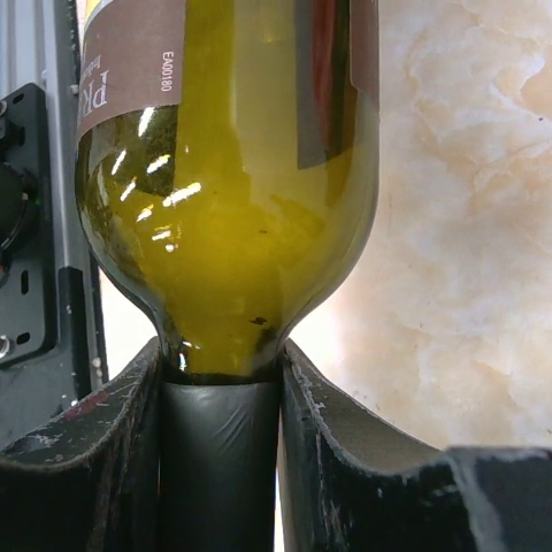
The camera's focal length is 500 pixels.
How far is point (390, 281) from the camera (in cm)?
21.3
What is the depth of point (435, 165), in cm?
21.7
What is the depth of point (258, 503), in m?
0.108
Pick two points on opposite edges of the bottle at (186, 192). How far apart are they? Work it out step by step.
Real span ≈ 6.9 cm
Opposite edges: (77, 192), (376, 192)
Span in pixels = 376 - 77 = 299 px
